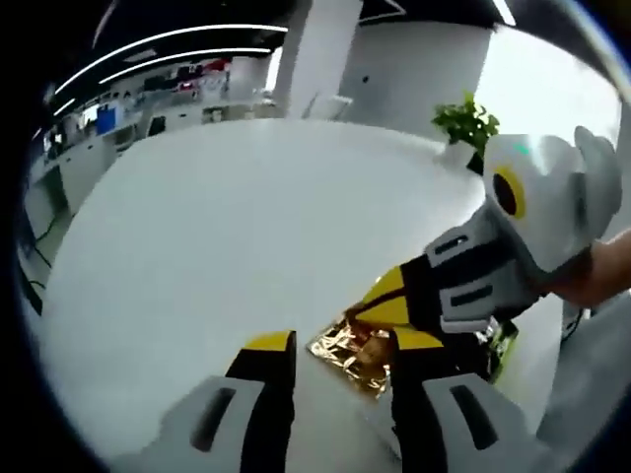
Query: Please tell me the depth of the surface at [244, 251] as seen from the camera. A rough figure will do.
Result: Around 19 centimeters.
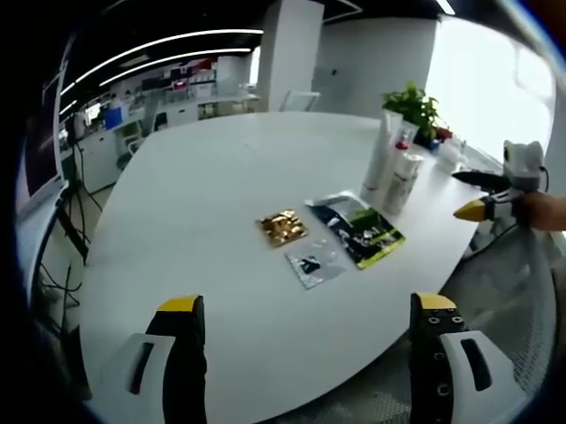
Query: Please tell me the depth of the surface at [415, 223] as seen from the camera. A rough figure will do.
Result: Around 34 centimeters.
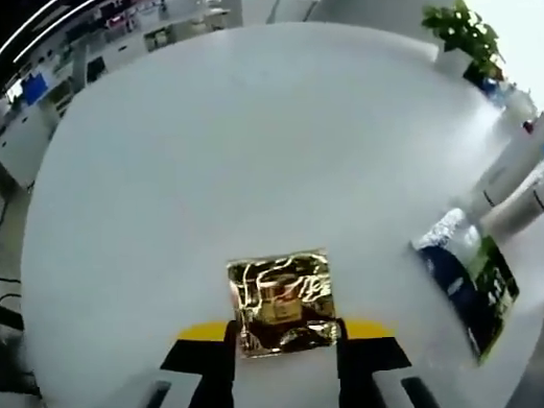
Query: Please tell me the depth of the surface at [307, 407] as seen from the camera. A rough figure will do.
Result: Around 10 centimeters.
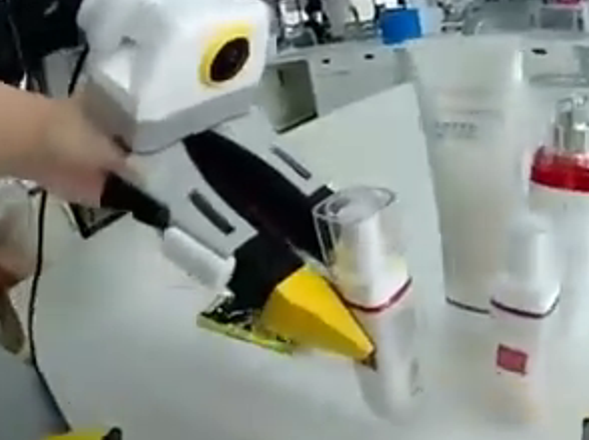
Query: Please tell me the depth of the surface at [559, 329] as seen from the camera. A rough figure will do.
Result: Around 19 centimeters.
